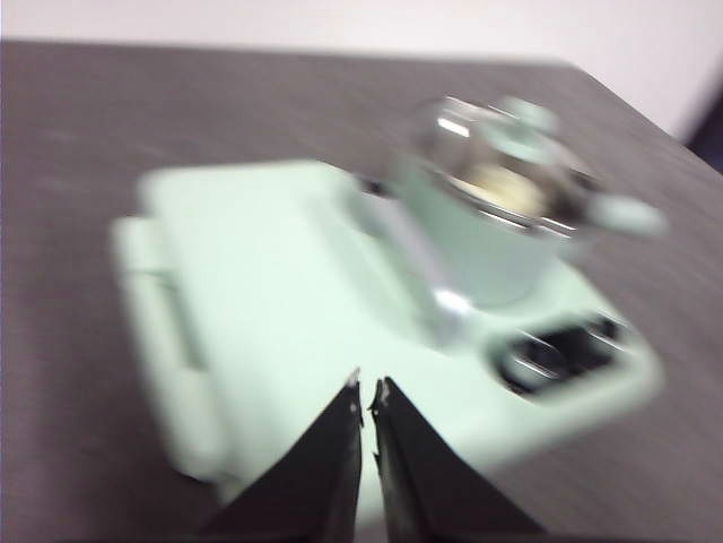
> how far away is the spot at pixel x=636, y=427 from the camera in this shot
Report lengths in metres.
0.440 metres or so.
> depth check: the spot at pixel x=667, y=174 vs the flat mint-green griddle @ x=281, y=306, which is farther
The spot at pixel x=667, y=174 is the farther one.
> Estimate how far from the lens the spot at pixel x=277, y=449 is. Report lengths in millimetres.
255 millimetres or so.
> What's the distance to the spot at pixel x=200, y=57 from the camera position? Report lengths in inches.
26.8 inches or so.
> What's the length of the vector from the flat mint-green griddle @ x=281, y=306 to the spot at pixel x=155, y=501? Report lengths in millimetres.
The distance is about 136 millimetres.
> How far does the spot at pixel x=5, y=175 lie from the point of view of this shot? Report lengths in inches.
17.8 inches.
